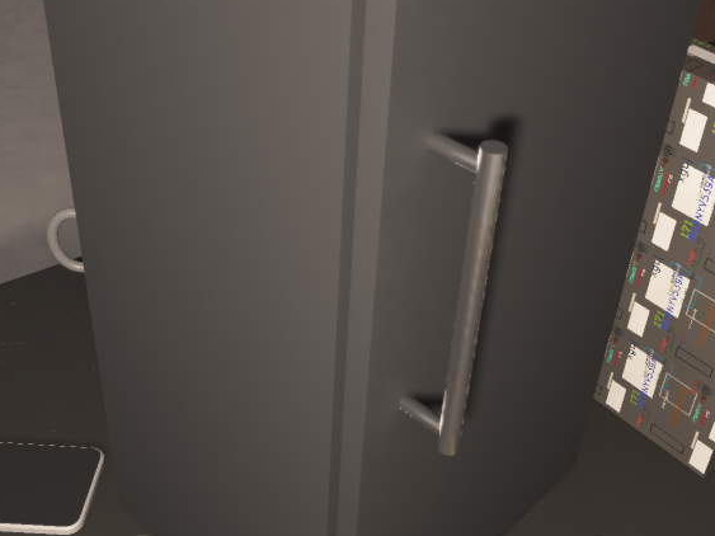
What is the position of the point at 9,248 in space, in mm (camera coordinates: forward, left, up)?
(1963, 690, 39)

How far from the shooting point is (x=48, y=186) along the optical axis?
2147 millimetres

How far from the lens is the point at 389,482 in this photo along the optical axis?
0.51m

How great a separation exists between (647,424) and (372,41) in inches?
21.54

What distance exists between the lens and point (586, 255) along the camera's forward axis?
1.900 feet

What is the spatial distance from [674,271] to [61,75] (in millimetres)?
453

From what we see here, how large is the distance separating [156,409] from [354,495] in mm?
166

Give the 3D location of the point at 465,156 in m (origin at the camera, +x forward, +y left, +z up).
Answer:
(0.378, -0.042, 0.044)

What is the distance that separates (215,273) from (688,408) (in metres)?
0.44

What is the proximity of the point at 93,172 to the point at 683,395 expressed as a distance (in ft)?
1.58

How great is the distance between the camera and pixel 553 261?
544 millimetres

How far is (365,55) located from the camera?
35.6 cm

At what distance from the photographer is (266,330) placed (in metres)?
0.47

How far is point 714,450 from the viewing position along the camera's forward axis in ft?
2.46

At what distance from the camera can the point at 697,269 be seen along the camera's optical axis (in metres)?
0.70

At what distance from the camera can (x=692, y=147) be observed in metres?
0.66

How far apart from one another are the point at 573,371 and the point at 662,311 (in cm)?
12.3

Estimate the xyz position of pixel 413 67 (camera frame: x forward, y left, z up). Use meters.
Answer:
(0.359, -0.021, 0.075)
